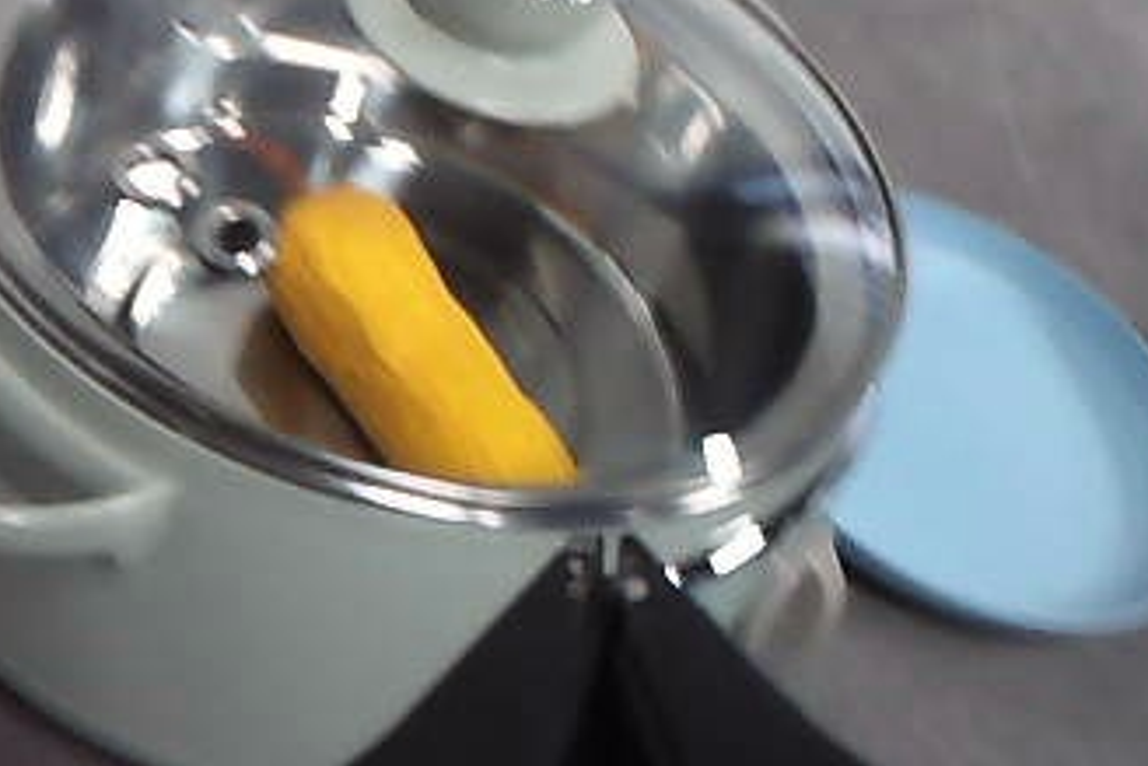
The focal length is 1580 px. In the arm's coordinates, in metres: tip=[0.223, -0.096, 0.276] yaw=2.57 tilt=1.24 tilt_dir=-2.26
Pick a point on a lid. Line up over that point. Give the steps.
Lid: at (201, 19)
Spot straight below the gripper: below the picture
Offset right in the picture ≈ -0.062 m
Offset up in the picture ≈ 0.281 m
Picture right, in the arm's axes = (cos(yaw), sin(yaw)) = (cos(2.57), sin(2.57)) = (-0.841, 0.541)
Picture up, in the arm's axes = (-sin(yaw), cos(yaw)) = (-0.541, -0.841)
Move = offset right · picture right + offset up · picture up = -0.062 · (-0.841, 0.541) + 0.281 · (-0.541, -0.841) = (-0.100, -0.270) m
Target = tip + move = (0.223, -0.096) + (-0.100, -0.270) = (0.123, -0.366) m
Length of the move = √((-0.100)² + (-0.270)²) = 0.288 m
Lined up already (within 0.02 m)? 0.288 ≥ 0.02, so no
